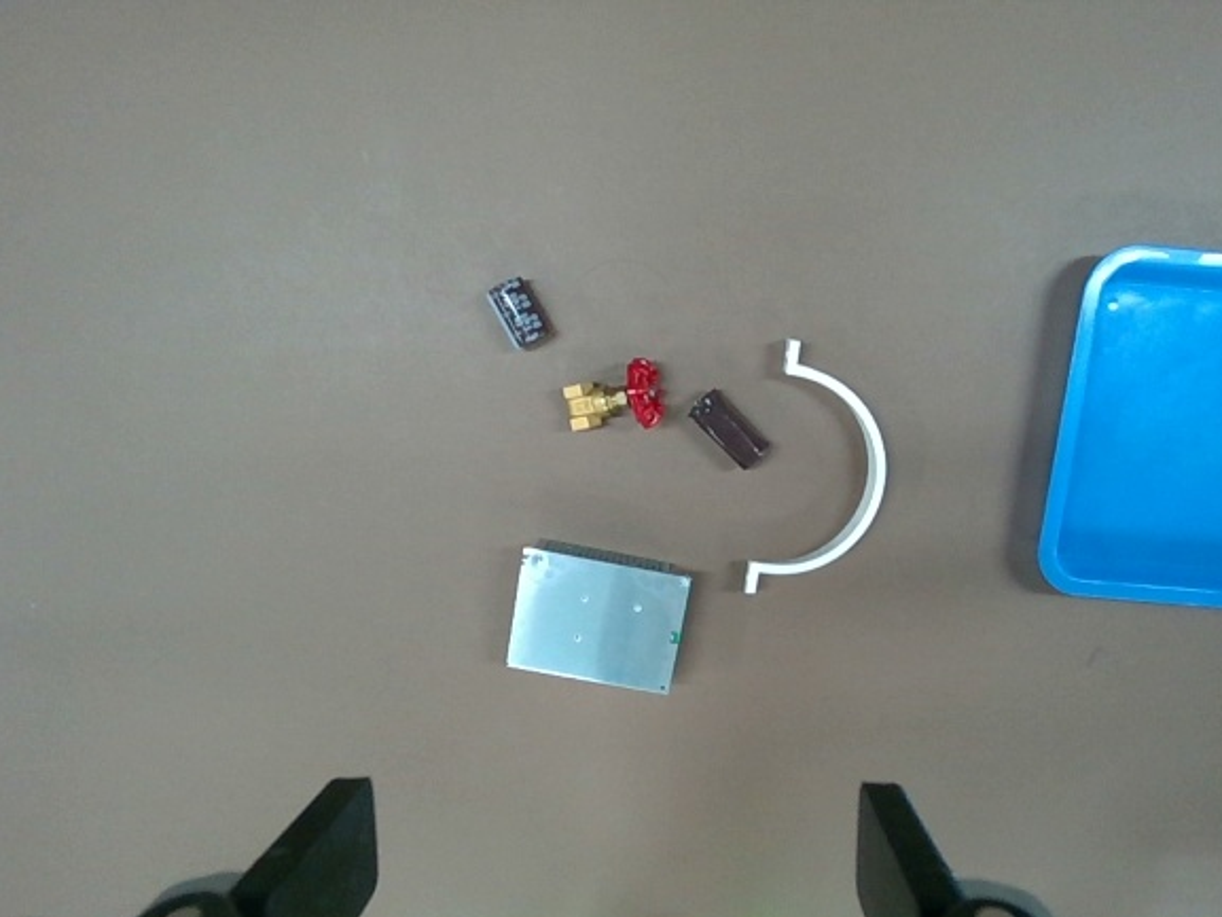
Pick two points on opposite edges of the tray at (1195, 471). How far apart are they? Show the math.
Physical span ≈ 26.6 cm
Edges: (1187, 604), (1214, 252)
Span in pixels = √((1214 − 1187)² + (604 − 252)²) = 353 px
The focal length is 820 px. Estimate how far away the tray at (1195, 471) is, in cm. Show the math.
Distance from the camera = focal length × physical span / span in pixels = 820 × 26.6 / 353 = 61.8 cm
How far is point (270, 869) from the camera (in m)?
0.12
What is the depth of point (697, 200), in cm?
61.2
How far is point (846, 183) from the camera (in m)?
0.61
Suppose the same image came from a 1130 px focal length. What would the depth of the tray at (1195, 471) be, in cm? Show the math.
Distance from the camera = focal length × physical span / span in pixels = 1130 × 26.6 / 353 = 85.2 cm
